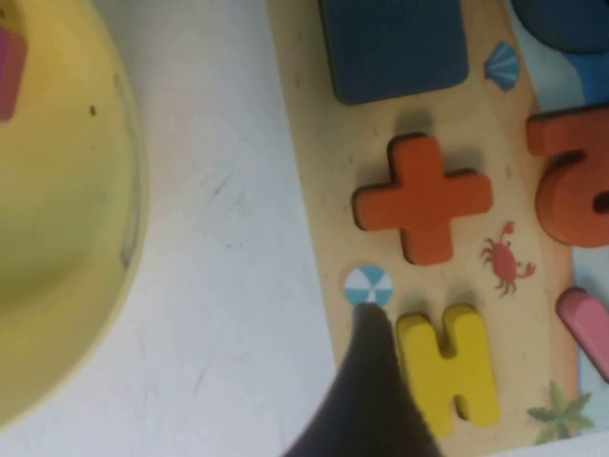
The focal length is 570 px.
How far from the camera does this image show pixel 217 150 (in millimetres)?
156

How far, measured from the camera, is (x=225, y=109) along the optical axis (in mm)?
154

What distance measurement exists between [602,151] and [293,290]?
0.295 feet

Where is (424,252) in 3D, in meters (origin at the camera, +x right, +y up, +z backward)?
(0.034, -0.005, -0.152)

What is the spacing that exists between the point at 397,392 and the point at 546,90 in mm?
109

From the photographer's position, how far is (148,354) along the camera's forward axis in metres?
0.164

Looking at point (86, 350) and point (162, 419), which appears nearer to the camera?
point (86, 350)

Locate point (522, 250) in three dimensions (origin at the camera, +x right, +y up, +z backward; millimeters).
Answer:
(63, -4, -161)

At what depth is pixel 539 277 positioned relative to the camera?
0.163 meters

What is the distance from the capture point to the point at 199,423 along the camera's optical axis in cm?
16.8

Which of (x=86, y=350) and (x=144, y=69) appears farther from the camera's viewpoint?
(x=144, y=69)

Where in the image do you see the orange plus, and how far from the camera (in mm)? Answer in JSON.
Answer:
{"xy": [422, 197], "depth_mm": 150}

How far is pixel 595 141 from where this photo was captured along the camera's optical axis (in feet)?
0.495

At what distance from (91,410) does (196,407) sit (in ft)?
0.096

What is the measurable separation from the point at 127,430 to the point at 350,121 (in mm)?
108

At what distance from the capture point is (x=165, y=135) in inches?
6.09

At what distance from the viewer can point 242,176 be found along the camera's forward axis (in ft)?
0.518
